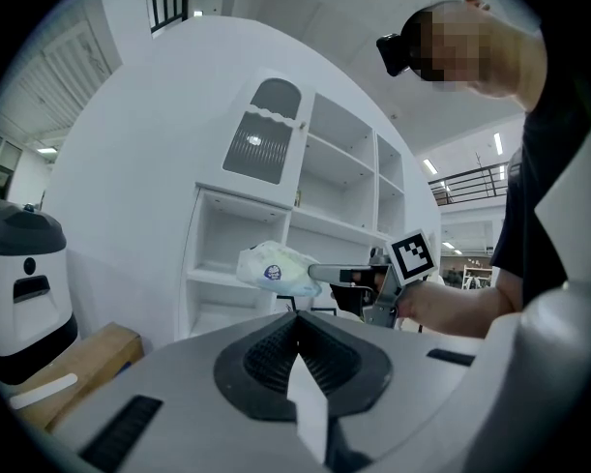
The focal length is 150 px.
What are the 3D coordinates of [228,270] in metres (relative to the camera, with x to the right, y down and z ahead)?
(-0.283, 0.145, 0.579)

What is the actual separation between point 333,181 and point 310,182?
0.145 metres

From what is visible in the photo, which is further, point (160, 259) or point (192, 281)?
point (160, 259)

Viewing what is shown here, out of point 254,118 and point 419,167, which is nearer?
point 254,118

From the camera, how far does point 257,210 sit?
1.528 ft

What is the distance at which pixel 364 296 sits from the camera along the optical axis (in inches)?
9.27

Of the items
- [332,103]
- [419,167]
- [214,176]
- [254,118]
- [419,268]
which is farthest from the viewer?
[419,167]

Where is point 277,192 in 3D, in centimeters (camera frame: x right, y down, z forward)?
(-5.6, -13.6, 43.0)

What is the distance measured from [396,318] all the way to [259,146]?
549 mm

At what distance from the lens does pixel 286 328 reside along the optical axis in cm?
8.7

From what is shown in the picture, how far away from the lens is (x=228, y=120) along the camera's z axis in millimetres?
376

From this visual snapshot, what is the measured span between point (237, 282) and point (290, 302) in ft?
1.196

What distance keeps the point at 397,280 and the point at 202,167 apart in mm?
504

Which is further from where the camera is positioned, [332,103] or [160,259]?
[332,103]

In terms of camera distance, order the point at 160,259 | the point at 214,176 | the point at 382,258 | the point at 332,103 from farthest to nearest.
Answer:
the point at 332,103
the point at 160,259
the point at 214,176
the point at 382,258

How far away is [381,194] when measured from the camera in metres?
0.809

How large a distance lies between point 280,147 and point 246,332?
51.4 cm

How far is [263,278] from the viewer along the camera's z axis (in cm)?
20.7

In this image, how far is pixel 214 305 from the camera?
552 millimetres

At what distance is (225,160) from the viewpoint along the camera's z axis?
376 millimetres

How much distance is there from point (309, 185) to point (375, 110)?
131.4 cm

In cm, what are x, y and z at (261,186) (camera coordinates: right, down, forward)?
(-10.0, -14.9, 41.3)

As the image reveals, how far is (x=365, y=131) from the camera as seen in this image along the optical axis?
2.296 ft
